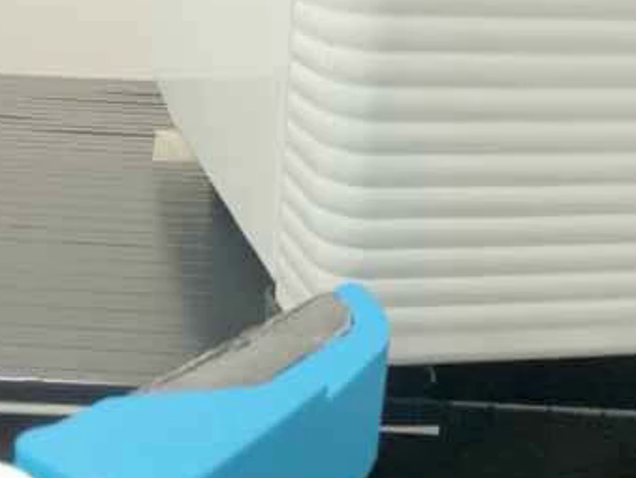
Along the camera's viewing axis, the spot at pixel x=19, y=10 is 85 cm out.
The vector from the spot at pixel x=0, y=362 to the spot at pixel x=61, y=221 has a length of 15 cm.
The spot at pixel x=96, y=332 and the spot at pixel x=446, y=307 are 15 cm apart.
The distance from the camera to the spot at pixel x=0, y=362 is 28 cm.
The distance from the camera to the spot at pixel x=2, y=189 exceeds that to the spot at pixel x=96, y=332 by 16 cm.
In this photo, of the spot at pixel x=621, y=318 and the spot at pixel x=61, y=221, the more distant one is the spot at pixel x=61, y=221.
